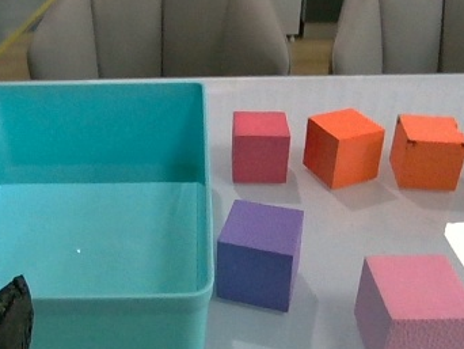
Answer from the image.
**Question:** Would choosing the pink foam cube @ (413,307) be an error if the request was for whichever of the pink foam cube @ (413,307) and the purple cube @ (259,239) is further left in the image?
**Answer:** Yes

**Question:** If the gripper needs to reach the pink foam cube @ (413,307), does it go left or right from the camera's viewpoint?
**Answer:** Right

